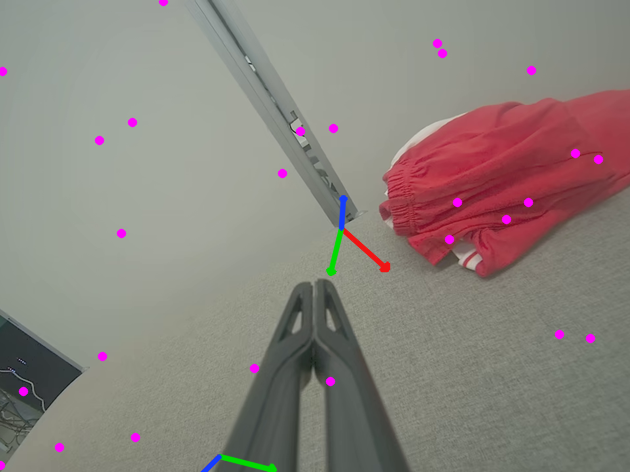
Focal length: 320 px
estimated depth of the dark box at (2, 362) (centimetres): 123
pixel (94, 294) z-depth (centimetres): 86
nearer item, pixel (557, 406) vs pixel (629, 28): pixel (557, 406)
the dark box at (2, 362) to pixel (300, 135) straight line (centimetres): 156
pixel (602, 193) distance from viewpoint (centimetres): 23
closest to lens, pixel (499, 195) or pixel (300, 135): pixel (499, 195)
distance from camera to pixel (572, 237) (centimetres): 22
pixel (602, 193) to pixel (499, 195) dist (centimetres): 7
